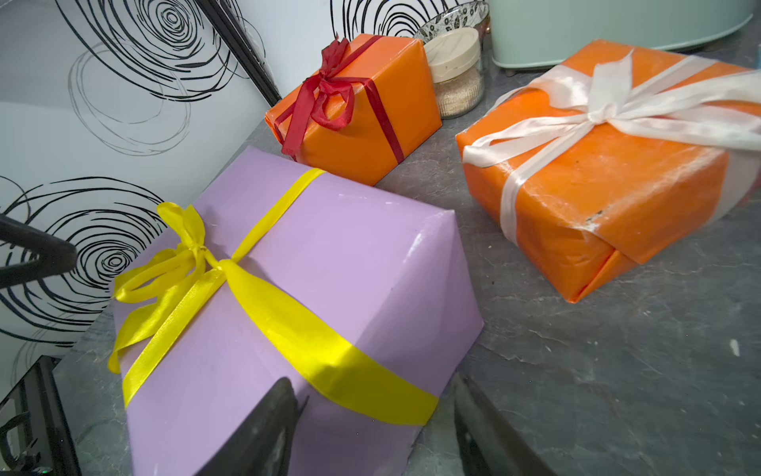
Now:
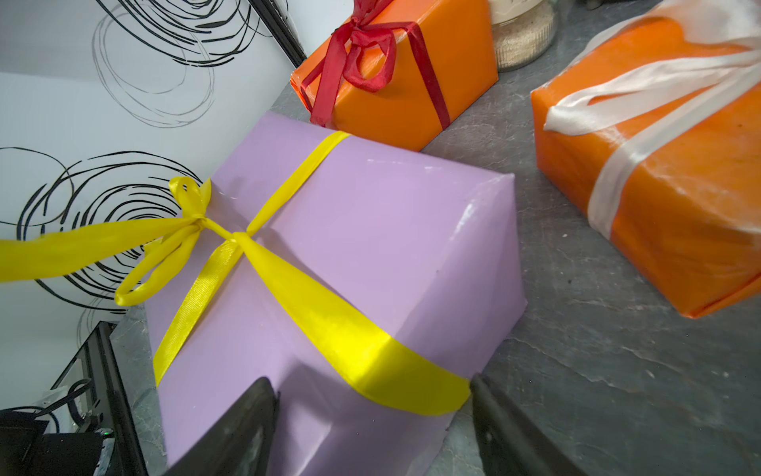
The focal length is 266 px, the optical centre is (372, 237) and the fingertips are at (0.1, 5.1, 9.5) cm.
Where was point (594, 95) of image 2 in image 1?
[493, 138]
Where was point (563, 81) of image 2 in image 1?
[475, 128]
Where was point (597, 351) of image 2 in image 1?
[512, 335]
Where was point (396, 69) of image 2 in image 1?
[354, 113]
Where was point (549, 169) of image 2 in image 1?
[476, 195]
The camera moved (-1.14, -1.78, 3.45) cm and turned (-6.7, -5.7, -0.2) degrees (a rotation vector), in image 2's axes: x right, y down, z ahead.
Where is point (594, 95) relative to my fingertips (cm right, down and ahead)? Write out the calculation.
Match in image 1: (493, 138)
Lens distortion: small
Without the rotation = (493, 138) rotated by (6.7, 5.7, 0.2) degrees = (535, 95)
Parallax in x = 535 - 594 = -59 px
Pixels from centre = 535 - 372 = 163 px
Depth = (focal length * move right - pixels from centre * move ahead) / parallax = (266 * (-1.14) - 163 * 3.45) / (-59) = (-303.24 - 562.35) / (-59) = -865.59 / (-59) = 14.7 cm
Right of the camera ~ 12.3 cm
Down from the camera ~ -7.3 cm
From the fingertips = (right, down, depth) - fingertips = (12.3, -7.3, 14.7) - (0.1, 5.1, 9.5) = (12.2, -12.4, 5.2) cm
Between the fingers? no
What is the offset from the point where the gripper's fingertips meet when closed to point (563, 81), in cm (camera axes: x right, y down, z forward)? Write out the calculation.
Match in image 1: (475, 128)
Lens distortion: small
Without the rotation = (475, 128) rotated by (6.7, 5.7, 0.2) degrees = (515, 84)
Parallax in x = 515 - 563 = -48 px
Pixels from centre = 515 - 372 = 143 px
Depth = (focal length * move right - pixels from centre * move ahead) / parallax = (266 * (-1.14) - 143 * 3.45) / (-48) = (-303.24 - 493.35) / (-48) = -796.59 / (-48) = 16.6 cm
Right of the camera ~ 11.9 cm
Down from the camera ~ -9.1 cm
From the fingertips = (right, down, depth) - fingertips = (11.9, -9.1, 16.6) - (0.1, 5.1, 9.5) = (11.8, -14.2, 7.1) cm
Between the fingers? no
